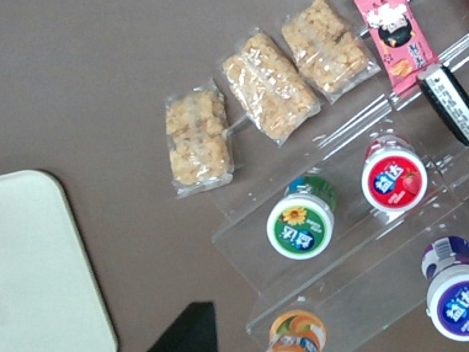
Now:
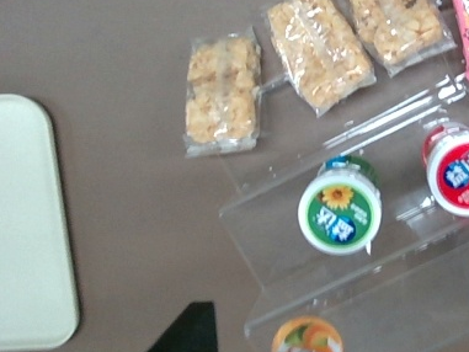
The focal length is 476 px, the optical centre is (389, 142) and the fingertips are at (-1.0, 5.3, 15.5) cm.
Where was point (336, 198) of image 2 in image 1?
[294, 217]
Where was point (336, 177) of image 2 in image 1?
[291, 201]
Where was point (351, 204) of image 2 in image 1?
[306, 220]
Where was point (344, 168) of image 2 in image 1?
[298, 191]
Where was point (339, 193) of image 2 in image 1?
[295, 213]
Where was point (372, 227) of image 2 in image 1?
[326, 234]
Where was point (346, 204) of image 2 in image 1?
[303, 220]
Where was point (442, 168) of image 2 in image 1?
[371, 180]
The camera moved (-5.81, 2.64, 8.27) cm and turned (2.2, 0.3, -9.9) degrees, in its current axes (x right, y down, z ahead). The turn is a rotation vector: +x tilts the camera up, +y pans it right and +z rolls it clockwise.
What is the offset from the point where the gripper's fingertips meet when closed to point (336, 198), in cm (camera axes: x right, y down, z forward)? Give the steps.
Same point in image 1: (294, 217)
Lens distortion: small
Corrected for the turn = (294, 217) rotated by (-2.2, -0.3, 9.9) degrees = (278, 218)
Parallax in x = 278 - 336 = -58 px
Pixels from centre = 278 - 389 = -111 px
Depth = (focal length * move right - pixels from centre * move ahead) / parallax = (476 * (-5.81) - (-111) * 8.27) / (-58) = (-2765.56 - (-917.97)) / (-58) = -1847.59 / (-58) = 31.9 cm
Right of the camera = (x - centre x) * depth / focal length = (336 - 389) * 31.9 / 476 = -3.6 cm
Down from the camera = (y - centre y) * depth / focal length = (198 - 142) * 31.9 / 476 = 3.8 cm
From the fingertips = (right, down, depth) - fingertips = (-3.6, 3.8, 31.9) - (-1.0, 5.3, 15.5) = (-2.6, -1.5, 16.4) cm
Is that point where the fingertips would close? no
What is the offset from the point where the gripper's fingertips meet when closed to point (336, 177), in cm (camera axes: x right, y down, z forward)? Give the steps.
Same point in image 1: (291, 201)
Lens distortion: small
Corrected for the turn = (291, 201) rotated by (-2.2, -0.3, 9.9) degrees = (278, 202)
Parallax in x = 278 - 336 = -58 px
Pixels from centre = 278 - 389 = -111 px
Depth = (focal length * move right - pixels from centre * move ahead) / parallax = (476 * (-5.81) - (-111) * 8.27) / (-58) = (-2765.56 - (-917.97)) / (-58) = -1847.59 / (-58) = 31.9 cm
Right of the camera = (x - centre x) * depth / focal length = (336 - 389) * 31.9 / 476 = -3.6 cm
Down from the camera = (y - centre y) * depth / focal length = (177 - 142) * 31.9 / 476 = 2.3 cm
From the fingertips = (right, down, depth) - fingertips = (-3.6, 2.3, 31.9) - (-1.0, 5.3, 15.5) = (-2.6, -3.0, 16.4) cm
Is that point where the fingertips would close? no
